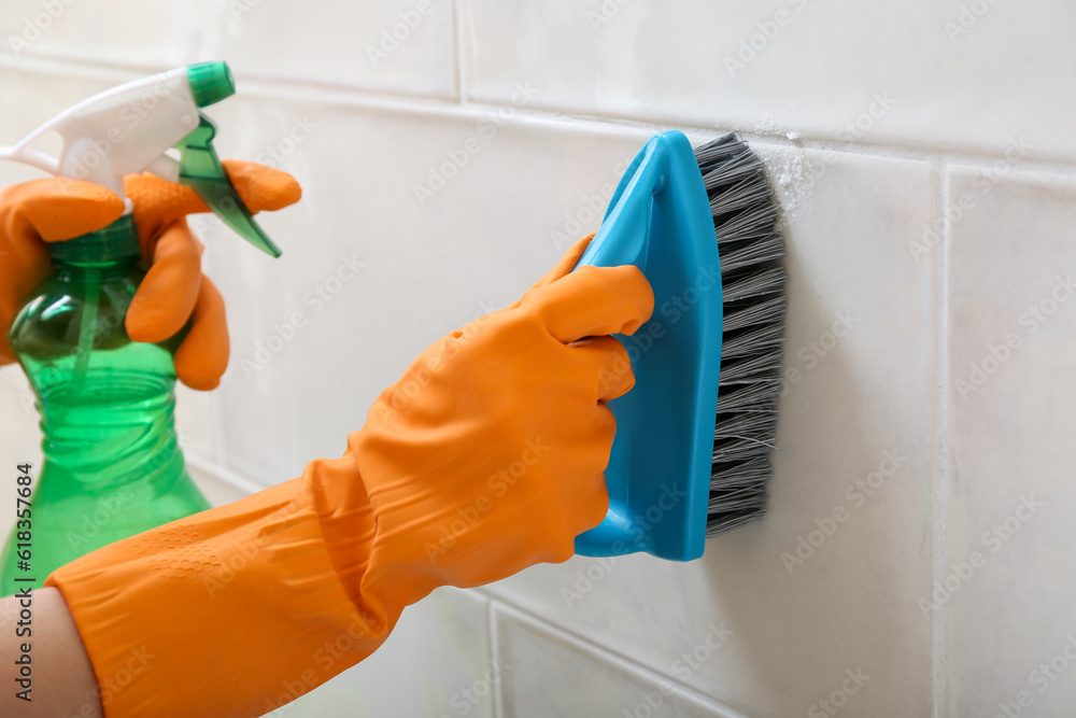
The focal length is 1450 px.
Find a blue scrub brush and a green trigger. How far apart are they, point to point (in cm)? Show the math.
Blue scrub brush: at (692, 348), depth: about 46.4 cm
Green trigger: at (217, 185), depth: about 53.2 cm
Offset across the image: about 17.8 cm
Depth offset = 53.2 - 46.4 = 6.8 cm
Straight-line distance = sqrt(offset across the image^2 + depth offset^2) = sqrt(17.8^2 + 6.8^2) = 19.1 cm
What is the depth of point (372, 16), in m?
0.611
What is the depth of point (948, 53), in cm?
42.8
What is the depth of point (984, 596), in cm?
45.2
